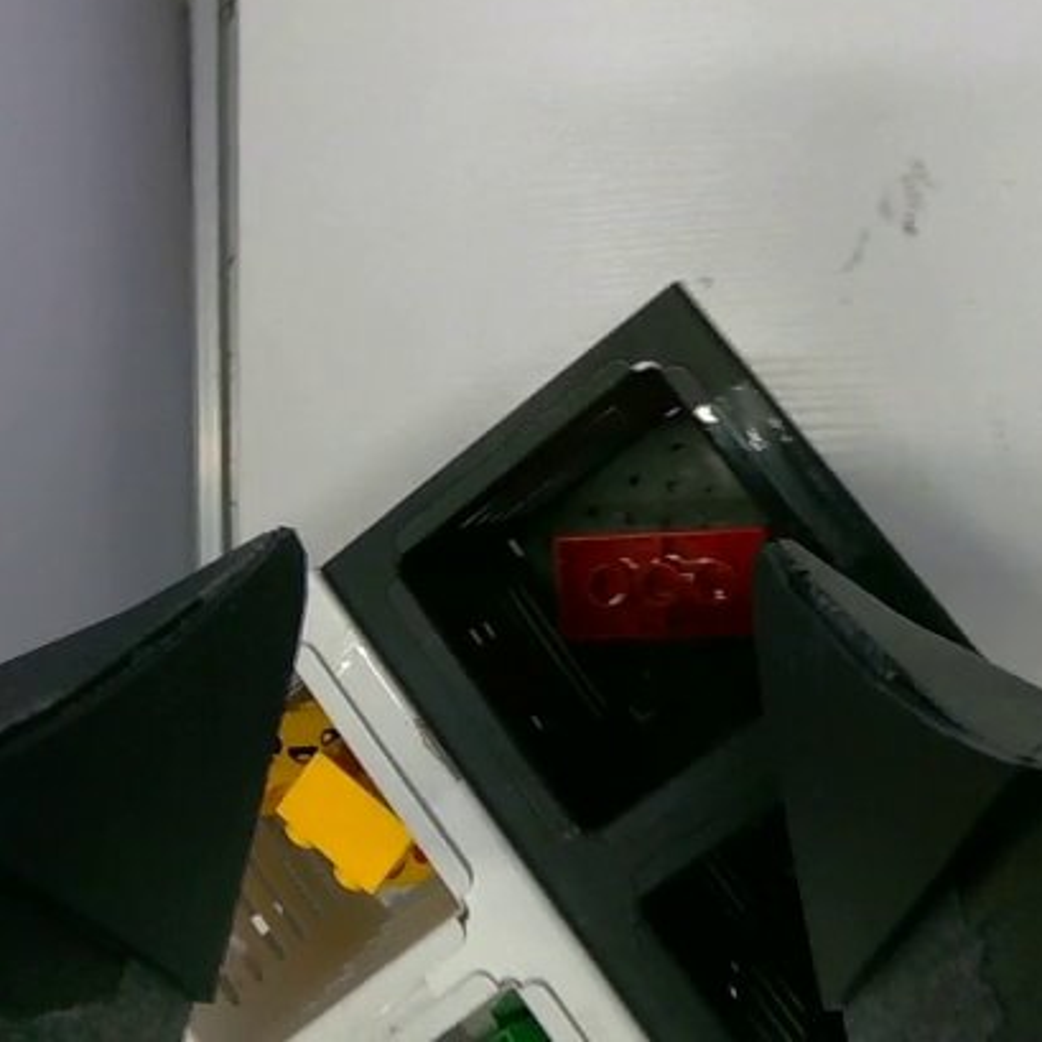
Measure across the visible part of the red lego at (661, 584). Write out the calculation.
Actual span ≈ 3.1 cm
Edges: (659, 534), (664, 639)
Span in the image = √((664 − 659)² + (639 − 534)²) = 105 px
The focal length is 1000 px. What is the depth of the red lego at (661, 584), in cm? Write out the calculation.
Depth = focal length × actual span / span in the image = 1000 × 3.1 / 105 = 29.5 cm
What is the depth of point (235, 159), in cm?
39.5
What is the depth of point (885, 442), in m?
0.336
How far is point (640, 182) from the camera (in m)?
0.356
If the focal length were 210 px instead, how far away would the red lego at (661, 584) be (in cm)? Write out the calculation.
Depth = focal length × actual span / span in the image = 210 × 3.1 / 105 = 6.2 cm
